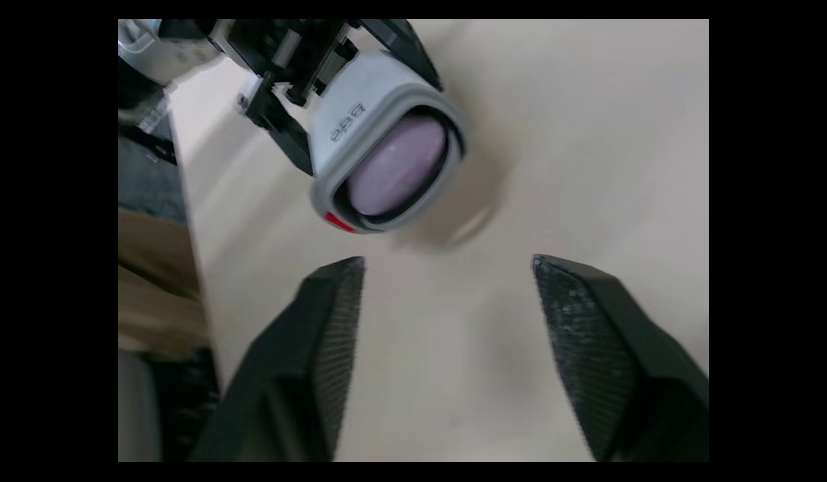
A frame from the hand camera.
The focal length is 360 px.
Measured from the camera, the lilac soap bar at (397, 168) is 0.13 meters away.
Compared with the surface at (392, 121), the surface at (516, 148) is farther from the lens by 0.02 meters.
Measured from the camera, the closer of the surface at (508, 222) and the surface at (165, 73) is the surface at (508, 222).
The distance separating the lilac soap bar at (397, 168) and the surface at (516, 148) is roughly 0.06 meters.
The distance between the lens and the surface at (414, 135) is 0.13 meters.
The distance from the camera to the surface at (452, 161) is 0.14 meters.
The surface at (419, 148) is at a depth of 0.13 meters.
